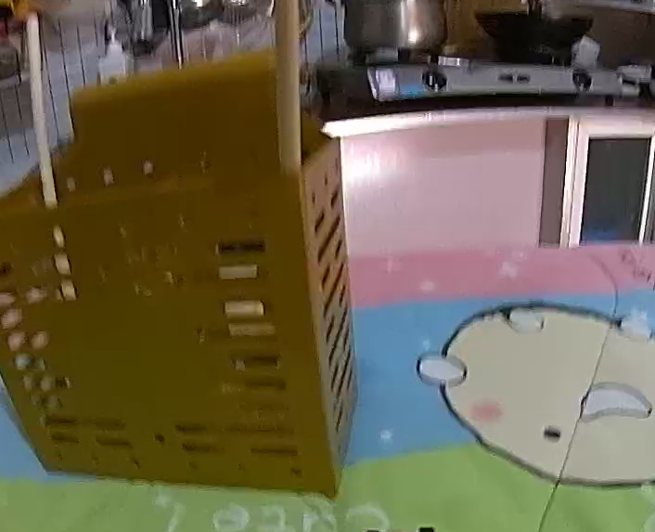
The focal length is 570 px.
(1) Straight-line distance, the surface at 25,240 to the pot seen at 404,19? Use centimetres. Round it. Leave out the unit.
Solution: 120
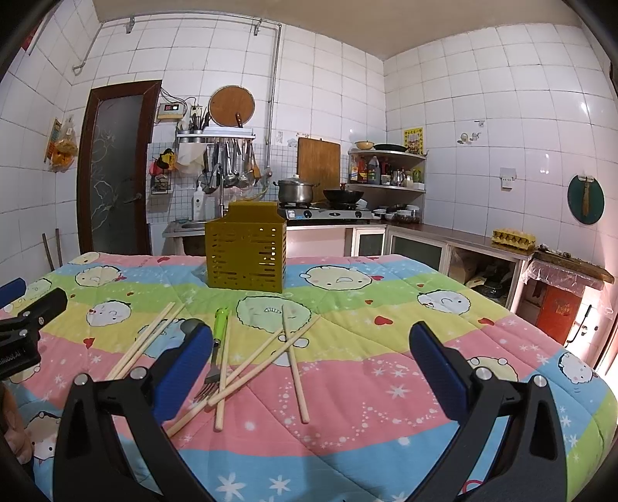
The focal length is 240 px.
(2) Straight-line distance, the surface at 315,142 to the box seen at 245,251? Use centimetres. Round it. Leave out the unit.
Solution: 182
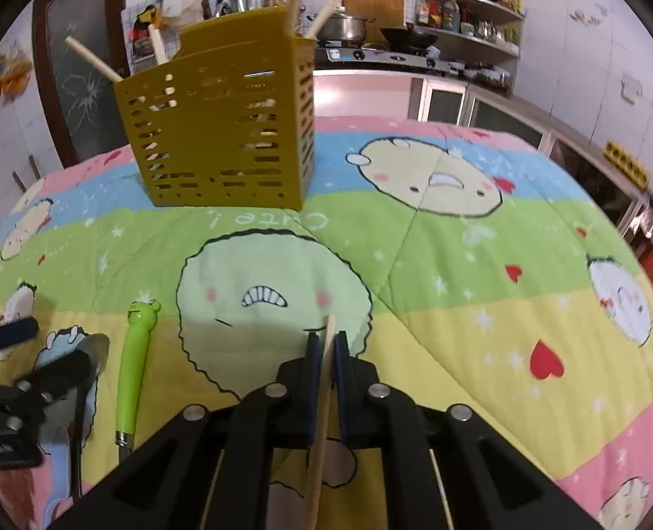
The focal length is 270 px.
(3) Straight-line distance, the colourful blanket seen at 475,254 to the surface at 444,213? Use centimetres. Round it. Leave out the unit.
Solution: 4
